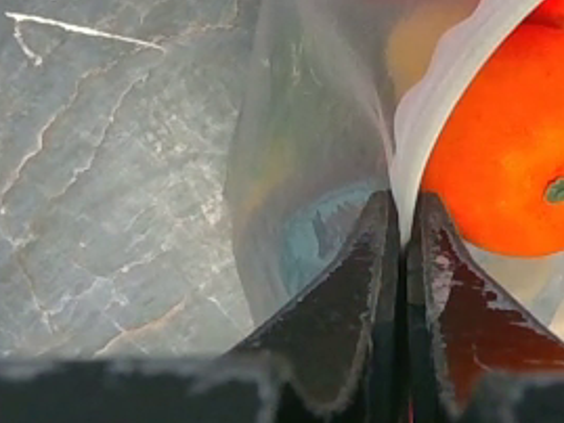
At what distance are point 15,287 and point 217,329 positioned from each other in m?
0.091

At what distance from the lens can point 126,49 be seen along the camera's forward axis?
36.6 cm

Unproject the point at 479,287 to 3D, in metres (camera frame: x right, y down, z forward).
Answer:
(0.024, 0.009, 0.097)

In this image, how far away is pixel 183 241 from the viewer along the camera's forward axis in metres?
0.389

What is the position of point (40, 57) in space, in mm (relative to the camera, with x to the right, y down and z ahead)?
(-103, -68, 368)

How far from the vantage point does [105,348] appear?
404 mm

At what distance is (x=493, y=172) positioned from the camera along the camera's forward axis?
239 millimetres

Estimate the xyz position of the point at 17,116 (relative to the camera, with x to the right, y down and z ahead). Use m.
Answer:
(-0.113, -0.043, 0.375)

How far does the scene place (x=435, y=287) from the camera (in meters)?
0.098

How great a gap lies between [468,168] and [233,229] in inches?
6.51

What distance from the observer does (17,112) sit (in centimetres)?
37.5

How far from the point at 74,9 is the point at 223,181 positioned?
3.87 inches

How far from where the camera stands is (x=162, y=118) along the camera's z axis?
0.374 m

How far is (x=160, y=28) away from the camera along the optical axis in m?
0.363

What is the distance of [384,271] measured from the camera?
0.346 feet

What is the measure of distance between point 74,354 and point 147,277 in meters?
0.049

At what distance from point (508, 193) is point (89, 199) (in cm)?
20.9
